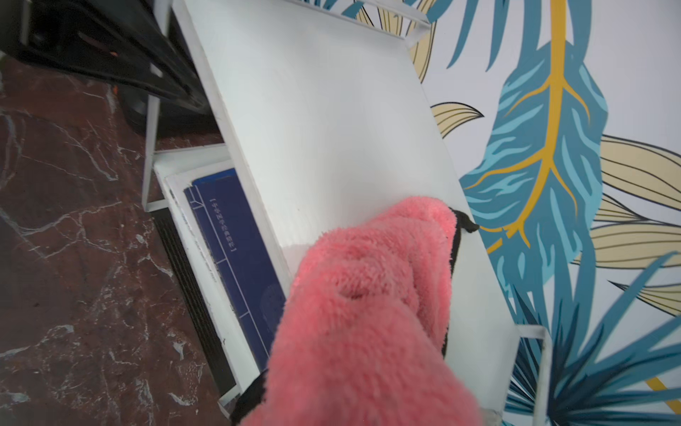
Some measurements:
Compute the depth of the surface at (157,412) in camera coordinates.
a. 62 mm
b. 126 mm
a. 62 mm
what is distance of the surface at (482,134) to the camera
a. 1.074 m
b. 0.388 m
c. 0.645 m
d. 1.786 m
b. 0.388 m
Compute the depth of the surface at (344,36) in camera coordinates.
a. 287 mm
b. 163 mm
b. 163 mm
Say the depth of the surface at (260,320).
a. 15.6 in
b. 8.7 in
b. 8.7 in
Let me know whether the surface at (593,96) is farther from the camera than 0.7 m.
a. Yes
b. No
b. No
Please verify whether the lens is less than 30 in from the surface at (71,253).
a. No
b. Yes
b. Yes
